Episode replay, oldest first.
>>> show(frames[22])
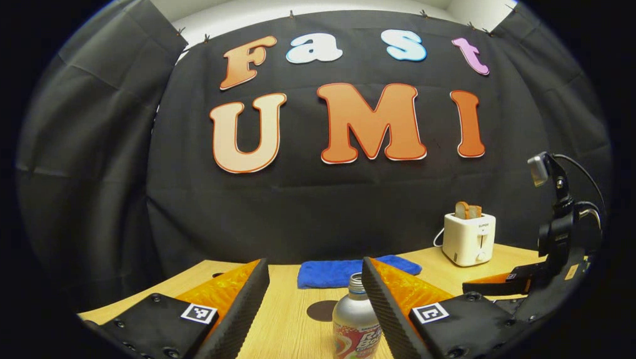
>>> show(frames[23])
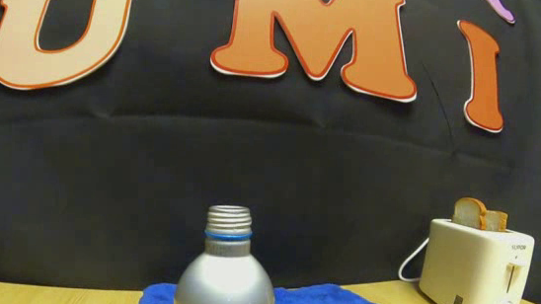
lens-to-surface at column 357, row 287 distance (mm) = 525
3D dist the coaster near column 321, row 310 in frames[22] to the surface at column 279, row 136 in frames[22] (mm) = 578
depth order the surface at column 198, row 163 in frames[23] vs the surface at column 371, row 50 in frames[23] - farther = surface at column 371, row 50 in frames[23]
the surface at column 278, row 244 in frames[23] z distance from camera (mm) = 476
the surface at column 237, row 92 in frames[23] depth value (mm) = 455
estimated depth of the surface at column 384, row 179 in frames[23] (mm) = 526
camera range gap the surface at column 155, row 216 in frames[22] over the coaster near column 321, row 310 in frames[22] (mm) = 237
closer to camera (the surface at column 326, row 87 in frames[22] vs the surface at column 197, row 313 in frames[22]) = surface at column 197, row 313 in frames[22]
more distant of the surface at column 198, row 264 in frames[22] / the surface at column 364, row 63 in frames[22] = surface at column 364, row 63 in frames[22]
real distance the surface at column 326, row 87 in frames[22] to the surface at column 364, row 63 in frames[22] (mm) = 213
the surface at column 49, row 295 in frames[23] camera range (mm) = 325
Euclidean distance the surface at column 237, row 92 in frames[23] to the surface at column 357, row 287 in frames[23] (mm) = 438
